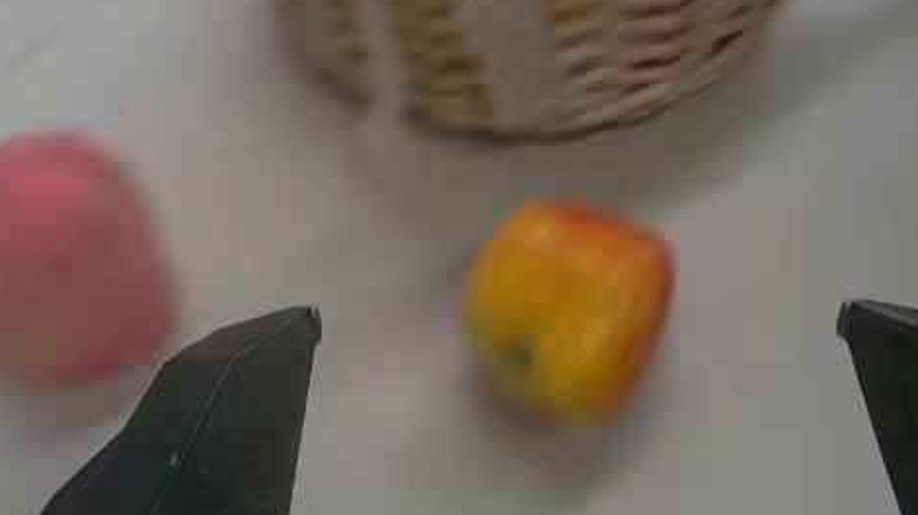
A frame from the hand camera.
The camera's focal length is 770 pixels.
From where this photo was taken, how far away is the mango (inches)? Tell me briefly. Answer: The camera is 6.9 inches from the mango.
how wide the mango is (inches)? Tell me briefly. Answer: My estimate is 1.9 inches.
